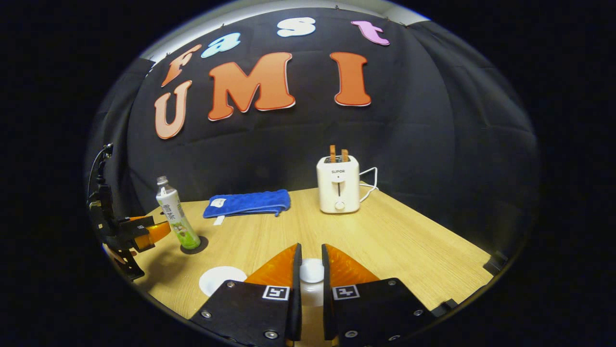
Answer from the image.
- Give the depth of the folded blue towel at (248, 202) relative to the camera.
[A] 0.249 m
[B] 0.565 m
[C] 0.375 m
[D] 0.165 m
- B
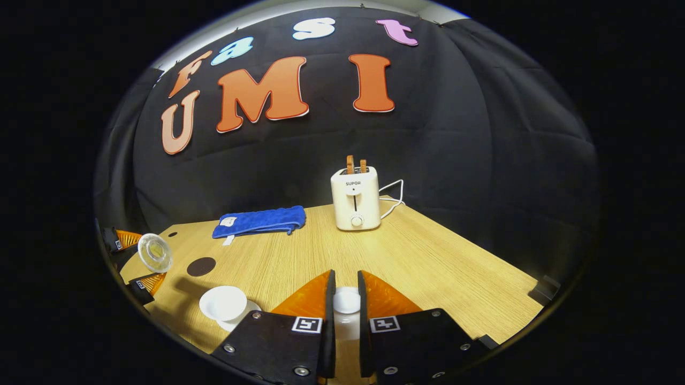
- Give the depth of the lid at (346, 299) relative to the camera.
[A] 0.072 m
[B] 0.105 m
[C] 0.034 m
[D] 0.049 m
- B
